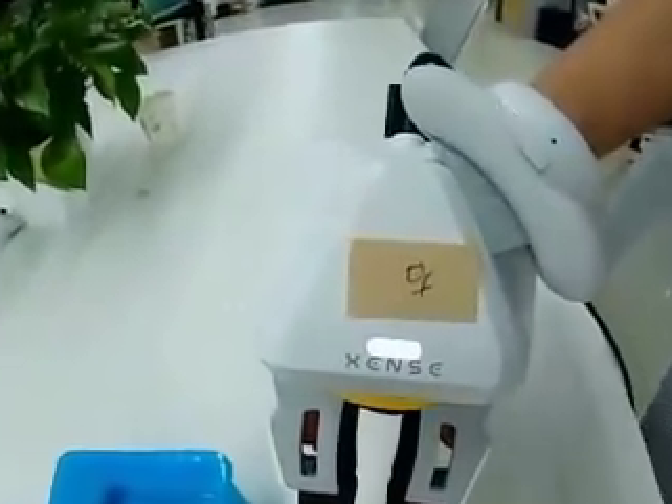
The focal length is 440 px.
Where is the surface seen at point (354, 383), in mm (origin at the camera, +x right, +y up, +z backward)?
(4, -26, -85)

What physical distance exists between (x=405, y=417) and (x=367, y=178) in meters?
0.10

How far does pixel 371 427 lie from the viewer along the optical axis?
27.6 cm

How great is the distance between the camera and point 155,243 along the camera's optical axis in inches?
18.40

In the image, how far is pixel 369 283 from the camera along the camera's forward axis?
0.278ft

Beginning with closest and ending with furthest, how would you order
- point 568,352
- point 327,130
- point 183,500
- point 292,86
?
point 183,500 < point 568,352 < point 327,130 < point 292,86

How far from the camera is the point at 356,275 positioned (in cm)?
8.5

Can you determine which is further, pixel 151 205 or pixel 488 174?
pixel 151 205

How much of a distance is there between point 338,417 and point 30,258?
53.7 centimetres

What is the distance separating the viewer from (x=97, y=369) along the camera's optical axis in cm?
33.7

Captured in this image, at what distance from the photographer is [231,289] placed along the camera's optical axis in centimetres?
39.4

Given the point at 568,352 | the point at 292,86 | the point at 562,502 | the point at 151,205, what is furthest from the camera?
the point at 292,86

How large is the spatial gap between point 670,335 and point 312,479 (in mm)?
365

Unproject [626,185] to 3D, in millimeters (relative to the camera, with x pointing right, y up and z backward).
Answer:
(253, 74, -331)

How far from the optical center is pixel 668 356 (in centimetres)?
32.0

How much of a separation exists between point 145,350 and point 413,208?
328mm

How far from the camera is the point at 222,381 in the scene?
0.32 meters

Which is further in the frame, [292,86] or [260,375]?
[292,86]

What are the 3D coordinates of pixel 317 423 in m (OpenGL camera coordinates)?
(-0.007, -0.062, -0.152)

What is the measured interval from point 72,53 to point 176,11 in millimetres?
1301

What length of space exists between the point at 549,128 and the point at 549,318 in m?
0.30

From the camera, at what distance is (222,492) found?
0.660 ft
